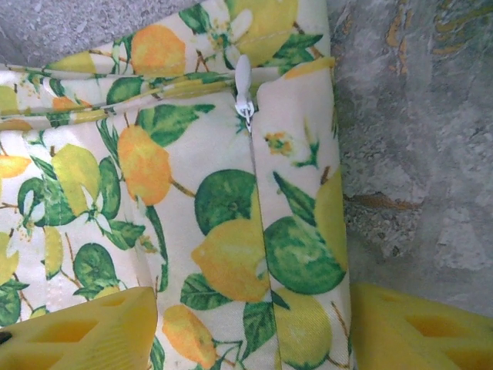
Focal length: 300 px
<question>fingers to the lemon-print skirt at column 170, row 167 how far</question>
<answer>4.7 cm</answer>
